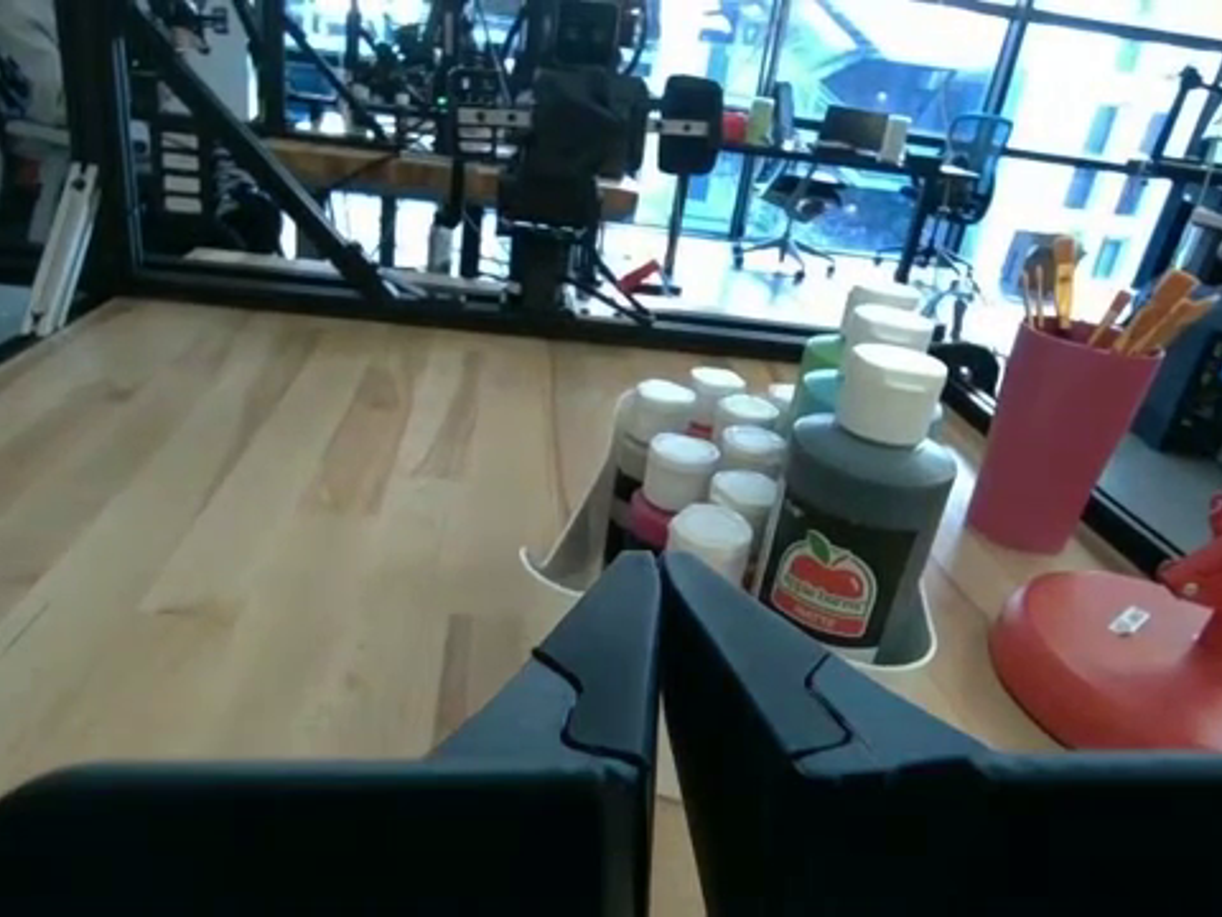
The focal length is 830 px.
To push the bottle near (x=869, y=472) away from the pink cup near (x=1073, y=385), should I put my hand on the right or left side of the bottle near (x=869, y=472), as seen from the camera?
right

If this photo were rotated 90 degrees counterclockwise, would the bottle near (x=869, y=472) end up below or above the pink cup?
below

If the true camera distance of the white cap near (x=892, y=373) were mistakenly recorded as the distance of the pink cup, would the recorded value for the pink cup be too high or too low?
too low

With equal real widths, which would appear wider in the image: the pink cup or the white cap near (x=892, y=373)?
the white cap

When carrying the pink cup past obstacles, does the arm need less clearance than with the white cap near (x=892, y=373)?
no

Would it be wrong to call the white cap near (x=892, y=373) the larger one compared with the pink cup?
yes

